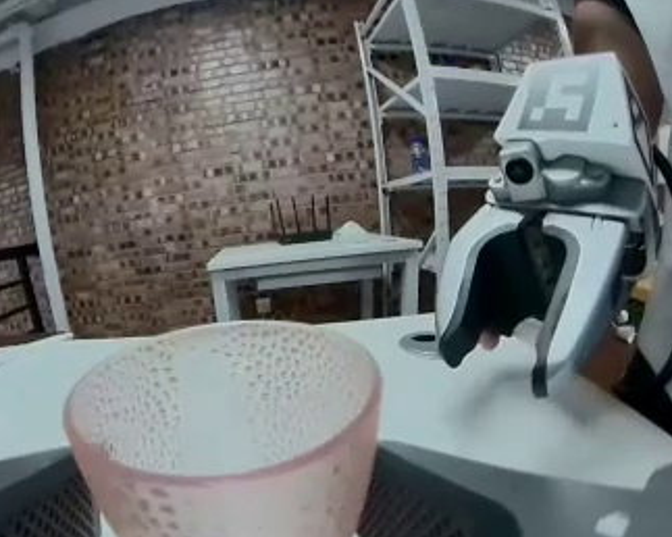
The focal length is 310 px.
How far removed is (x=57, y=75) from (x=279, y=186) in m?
1.74

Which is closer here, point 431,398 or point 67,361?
point 431,398

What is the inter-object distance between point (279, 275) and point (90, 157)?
1.55m

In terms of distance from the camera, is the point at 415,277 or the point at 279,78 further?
the point at 279,78

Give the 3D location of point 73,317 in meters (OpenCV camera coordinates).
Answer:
(-1.794, 0.331, 1.648)

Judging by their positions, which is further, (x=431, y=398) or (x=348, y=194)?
(x=348, y=194)

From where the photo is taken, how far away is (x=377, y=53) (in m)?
1.80

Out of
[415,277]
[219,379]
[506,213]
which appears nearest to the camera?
[219,379]

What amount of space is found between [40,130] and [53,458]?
98.66 inches

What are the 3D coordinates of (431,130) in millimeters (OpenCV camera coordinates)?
(403, -549, 1277)

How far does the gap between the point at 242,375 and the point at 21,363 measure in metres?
0.39

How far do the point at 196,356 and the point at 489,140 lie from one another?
2.37 metres

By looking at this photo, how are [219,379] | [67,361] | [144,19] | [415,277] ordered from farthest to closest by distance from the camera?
[144,19], [415,277], [67,361], [219,379]

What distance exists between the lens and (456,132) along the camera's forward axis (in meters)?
1.97

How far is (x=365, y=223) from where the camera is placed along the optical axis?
2.01 meters

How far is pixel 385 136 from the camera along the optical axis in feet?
6.26

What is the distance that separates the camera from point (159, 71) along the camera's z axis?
157.0cm

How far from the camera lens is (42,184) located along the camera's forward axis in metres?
1.39

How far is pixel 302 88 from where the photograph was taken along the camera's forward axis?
5.893 ft

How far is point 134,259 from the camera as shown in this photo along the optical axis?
5.613 ft

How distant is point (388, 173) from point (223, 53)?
1237mm

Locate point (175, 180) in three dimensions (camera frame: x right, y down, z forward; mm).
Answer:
(-938, -565, 1704)

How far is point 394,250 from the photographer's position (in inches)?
48.80
